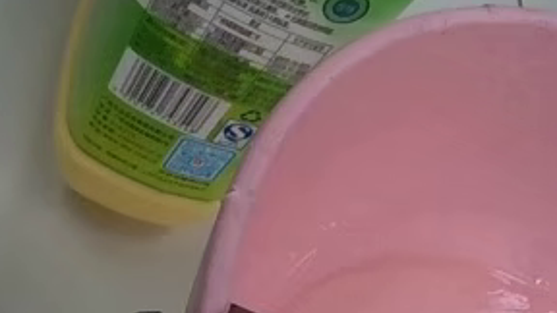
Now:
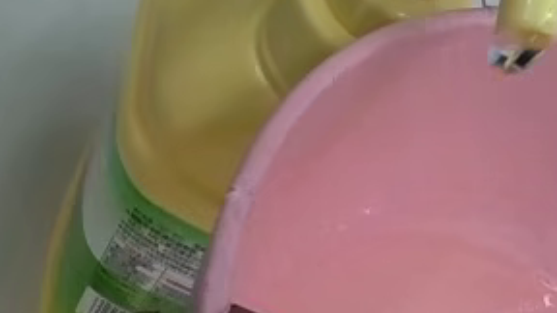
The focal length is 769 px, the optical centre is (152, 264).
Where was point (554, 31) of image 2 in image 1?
moved
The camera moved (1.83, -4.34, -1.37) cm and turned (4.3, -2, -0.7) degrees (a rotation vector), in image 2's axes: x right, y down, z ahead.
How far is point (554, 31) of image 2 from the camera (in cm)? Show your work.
In image 1: it moved, so can't triangulate
Estimated depth ≈ 7.2 cm
